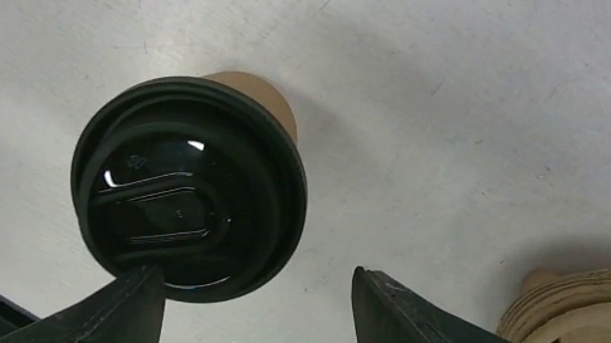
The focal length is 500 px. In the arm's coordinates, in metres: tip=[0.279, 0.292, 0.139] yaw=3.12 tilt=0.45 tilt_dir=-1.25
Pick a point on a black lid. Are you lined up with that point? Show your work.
Black lid: pixel (190, 181)
Going straight down, the gripper lands at: (260, 218)
Offset right in the picture ≈ -0.022 m
Offset up in the picture ≈ 0.014 m
Picture right, in the arm's axes = (cos(yaw), sin(yaw)) = (cos(3.12), sin(3.12)) = (-1.000, 0.022)
Picture up, in the arm's axes = (-sin(yaw), cos(yaw)) = (-0.022, -1.000)
Move = offset right · picture right + offset up · picture up = -0.022 · (-1.000, 0.022) + 0.014 · (-0.022, -1.000) = (0.022, -0.014) m
New position = tip + move = (0.279, 0.292) + (0.022, -0.014) = (0.301, 0.278) m
Distance to move = √(0.022² + (-0.014)²) = 0.026 m
Lined up (within 0.02 m)? 0.026 ≥ 0.02, so no
